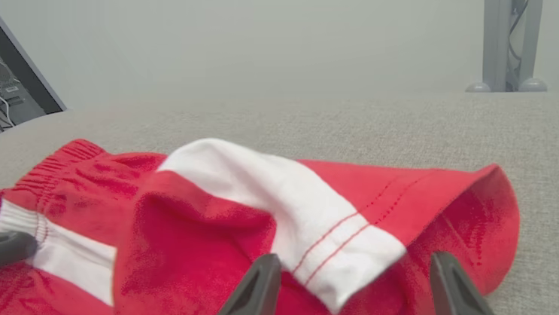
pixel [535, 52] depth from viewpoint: 48.7 centimeters
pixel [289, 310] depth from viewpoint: 10.6 centimeters
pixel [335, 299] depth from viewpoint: 9.1 centimeters
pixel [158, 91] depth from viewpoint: 85.9 centimeters
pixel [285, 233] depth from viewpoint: 10.5 centimeters
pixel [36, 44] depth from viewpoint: 95.0 centimeters
